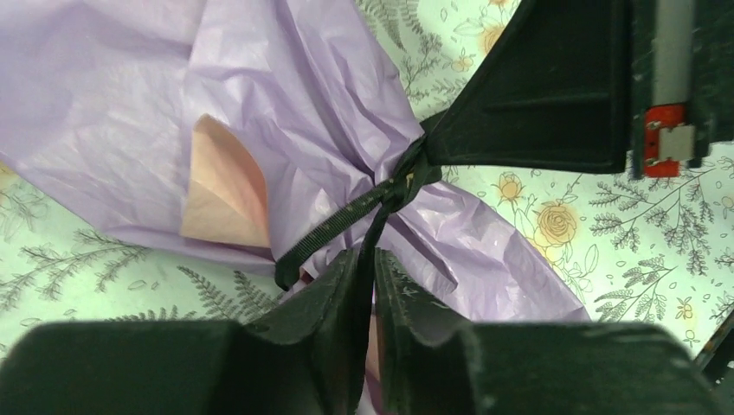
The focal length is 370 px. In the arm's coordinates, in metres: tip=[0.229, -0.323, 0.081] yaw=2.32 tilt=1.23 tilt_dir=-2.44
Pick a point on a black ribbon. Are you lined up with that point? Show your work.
Black ribbon: pixel (393, 194)
Going straight down, the gripper lands at: (363, 258)
Gap right in the picture ≈ 0.013 m
Gap up in the picture ≈ 0.029 m
Picture right, in the arm's axes = (cos(yaw), sin(yaw)) = (cos(2.32), sin(2.32)) = (-0.681, 0.732)
Picture up, in the arm's axes = (-sin(yaw), cos(yaw)) = (-0.732, -0.681)
Move = gap right × picture right + gap up × picture up = 0.013 × (-0.681, 0.732) + 0.029 × (-0.732, -0.681) = (-0.030, -0.010) m
New position = tip + move = (0.229, -0.323) + (-0.030, -0.010) = (0.199, -0.333) m
Length of the move = √((-0.030)² + (-0.010)²) = 0.032 m
Lined up (within 0.02 m)? 0.032 ≥ 0.02, so no
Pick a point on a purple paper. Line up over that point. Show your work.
Purple paper: pixel (118, 68)
Going straight down, the gripper lands at: (363, 258)
Gap right in the picture ≈ -0.125 m
Gap up in the picture ≈ 0.100 m
Picture right, in the arm's axes = (cos(yaw), sin(yaw)) = (cos(2.32), sin(2.32)) = (-0.681, 0.732)
Picture up, in the arm's axes = (-sin(yaw), cos(yaw)) = (-0.732, -0.681)
Move = gap right × picture right + gap up × picture up = -0.125 × (-0.681, 0.732) + 0.100 × (-0.732, -0.681) = (0.012, -0.160) m
New position = tip + move = (0.229, -0.323) + (0.012, -0.160) = (0.241, -0.483) m
Length of the move = √(0.012² + (-0.160)²) = 0.160 m
Lined up before moving (within 0.02 m)? 0.160 ≥ 0.02, so no
